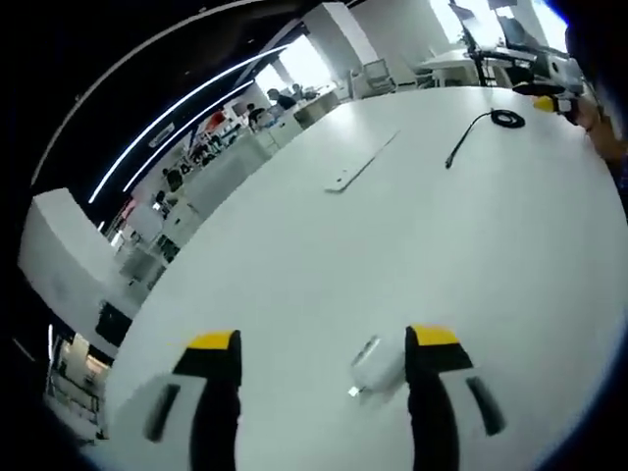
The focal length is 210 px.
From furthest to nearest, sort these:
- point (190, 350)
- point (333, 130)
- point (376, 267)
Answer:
point (333, 130) > point (376, 267) > point (190, 350)

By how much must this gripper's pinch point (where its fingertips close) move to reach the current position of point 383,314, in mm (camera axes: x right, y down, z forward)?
(70, 34, 76)

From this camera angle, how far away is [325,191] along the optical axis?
431 mm

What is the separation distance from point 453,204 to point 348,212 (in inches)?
6.74

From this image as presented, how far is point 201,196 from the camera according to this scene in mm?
868

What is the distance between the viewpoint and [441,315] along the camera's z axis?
0.165 m

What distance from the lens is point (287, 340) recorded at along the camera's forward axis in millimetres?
237

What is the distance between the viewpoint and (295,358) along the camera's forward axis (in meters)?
0.213

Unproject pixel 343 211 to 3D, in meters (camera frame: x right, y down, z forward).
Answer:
(0.042, -0.040, 0.352)

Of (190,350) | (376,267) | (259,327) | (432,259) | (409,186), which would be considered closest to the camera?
(190,350)

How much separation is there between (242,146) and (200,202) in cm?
34.0

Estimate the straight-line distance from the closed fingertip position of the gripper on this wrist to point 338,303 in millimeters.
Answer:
121

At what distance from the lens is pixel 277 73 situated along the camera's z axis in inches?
182.67

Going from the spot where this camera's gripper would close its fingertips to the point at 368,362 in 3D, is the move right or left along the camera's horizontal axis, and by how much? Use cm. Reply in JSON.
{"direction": "right", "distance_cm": 4.3}

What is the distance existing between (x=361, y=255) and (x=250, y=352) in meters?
0.208

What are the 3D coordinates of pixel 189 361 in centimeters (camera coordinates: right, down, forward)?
(-5.6, 5.5, 6.4)

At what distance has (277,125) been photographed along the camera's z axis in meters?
2.159

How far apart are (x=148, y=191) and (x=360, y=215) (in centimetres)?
634.6

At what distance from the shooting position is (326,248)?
1.028 feet

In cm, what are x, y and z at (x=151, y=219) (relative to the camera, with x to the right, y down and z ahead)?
(-174.2, -16.1, 163.1)

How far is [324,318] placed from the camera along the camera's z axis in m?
0.234

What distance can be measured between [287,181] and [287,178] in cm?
2.4

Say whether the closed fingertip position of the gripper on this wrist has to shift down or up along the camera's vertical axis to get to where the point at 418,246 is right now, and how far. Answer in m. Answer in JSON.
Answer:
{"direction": "up", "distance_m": 0.036}

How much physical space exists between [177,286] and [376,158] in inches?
27.07

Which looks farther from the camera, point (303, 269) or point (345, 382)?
point (303, 269)

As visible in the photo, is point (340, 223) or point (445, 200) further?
point (340, 223)
